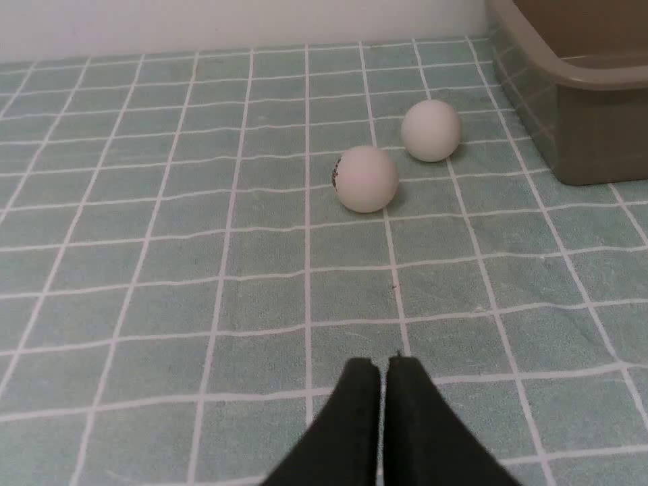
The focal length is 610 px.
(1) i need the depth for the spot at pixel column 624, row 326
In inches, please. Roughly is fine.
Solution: 11 in.
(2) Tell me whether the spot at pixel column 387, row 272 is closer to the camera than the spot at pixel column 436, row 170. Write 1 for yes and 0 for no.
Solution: 1
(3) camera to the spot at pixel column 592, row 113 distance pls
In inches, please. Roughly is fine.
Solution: 13 in.
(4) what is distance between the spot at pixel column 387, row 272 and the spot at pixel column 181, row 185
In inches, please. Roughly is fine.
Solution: 6 in.
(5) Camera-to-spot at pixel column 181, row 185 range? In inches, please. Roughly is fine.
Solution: 16 in.
